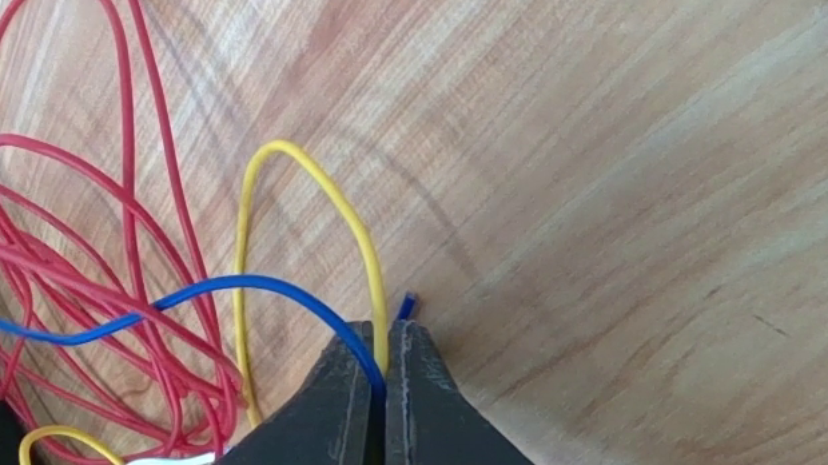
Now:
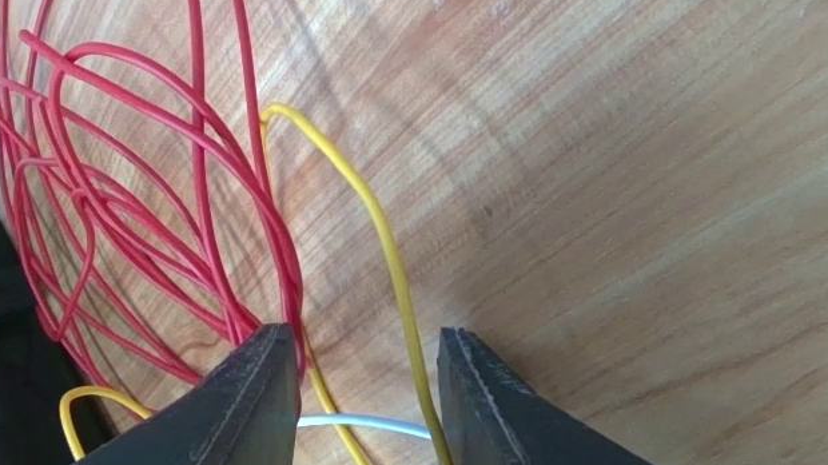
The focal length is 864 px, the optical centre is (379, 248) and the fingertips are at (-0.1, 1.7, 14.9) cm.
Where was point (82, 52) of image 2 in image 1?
[8, 123]
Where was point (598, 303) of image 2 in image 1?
[466, 304]
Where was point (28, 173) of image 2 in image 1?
out of view
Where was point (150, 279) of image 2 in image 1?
[86, 330]
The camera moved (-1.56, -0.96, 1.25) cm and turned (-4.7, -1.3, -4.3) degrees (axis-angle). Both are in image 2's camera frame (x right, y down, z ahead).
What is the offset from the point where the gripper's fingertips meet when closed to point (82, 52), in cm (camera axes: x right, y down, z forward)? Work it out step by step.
Match in image 1: (8, 123)
Lens distortion: small
With the camera's turn undone = (8, 123) rotated by (4.7, 1.3, 4.3) degrees = (38, 24)
Shift in x = 38 − 82 = -44 px
Pixels from centre = 38 − 379 = -341 px
Depth = (focal length × move right − pixels from centre × move ahead) ÷ shift = (864 × (-1.56) − (-341) × 1.25) ÷ (-44) = (-1347.84 − (-426.25)) ÷ (-44) = -921.59 ÷ (-44) = 20.9 cm
Right of the camera = (x − centre x) × depth ÷ focal length = (82 − 379) × 20.9 ÷ 864 = -7.2 cm
Down from the camera = (y − centre y) × depth ÷ focal length = (52 − 248) × 20.9 ÷ 864 = -4.7 cm
From the fingertips = (right, down, depth) − fingertips = (-7.2, -4.7, 20.9) − (-0.1, 1.7, 14.9) = (-7.1, -6.4, 6.0) cm
Between the fingers? no
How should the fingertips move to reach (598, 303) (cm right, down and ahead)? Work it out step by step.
Match in image 1: (466, 304)
Lens distortion: small
With the camera's turn undone = (466, 304) rotated by (4.7, 1.3, 4.3) degrees = (484, 240)
Shift in x = 484 − 598 = -114 px
Pixels from centre = 484 − 379 = 105 px
Depth = (focal length × move right − pixels from centre × move ahead) ÷ shift = (864 × (-1.56) − 105 × 1.25) ÷ (-114) = (-1347.84 − 131.25) ÷ (-114) = -1479.09 ÷ (-114) = 13.0 cm
Right of the camera = (x − centre x) × depth ÷ focal length = (598 − 379) × 13.0 ÷ 864 = 3.3 cm
Down from the camera = (y − centre y) × depth ÷ focal length = (303 − 248) × 13.0 ÷ 864 = 0.8 cm
From the fingertips = (right, down, depth) − fingertips = (3.3, 0.8, 13.0) − (-0.1, 1.7, 14.9) = (3.4, -0.9, -1.9) cm
Between the fingers? no
